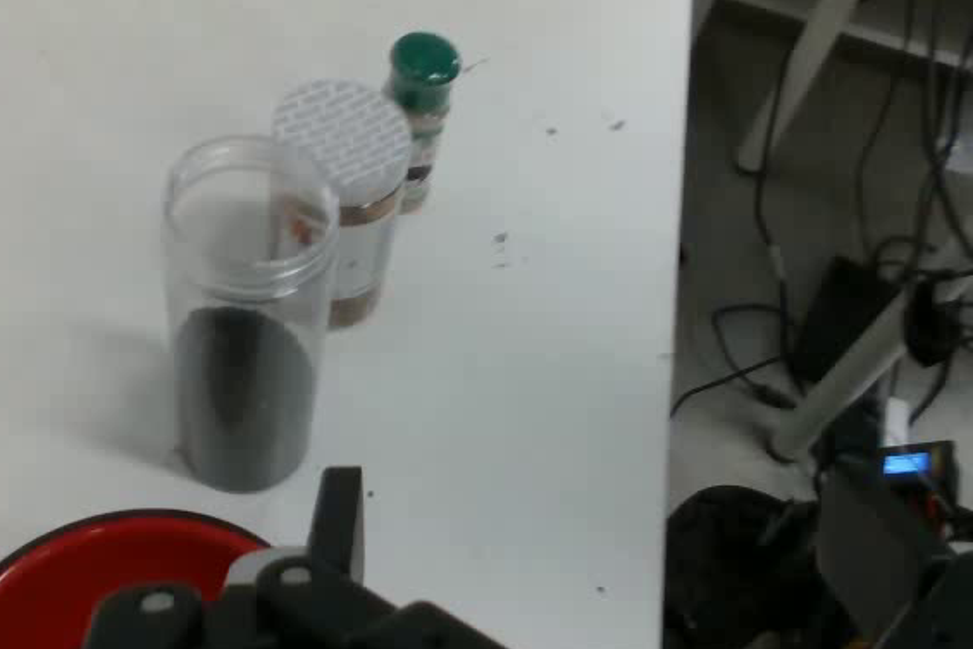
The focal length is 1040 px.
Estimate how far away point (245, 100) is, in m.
0.624
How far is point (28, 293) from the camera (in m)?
0.532
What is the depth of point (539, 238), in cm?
60.5
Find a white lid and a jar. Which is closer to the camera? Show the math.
White lid: at (355, 131), depth: about 46.7 cm
Jar: at (252, 207), depth: about 39.3 cm
Comparison: 39.3 < 46.7
Answer: jar
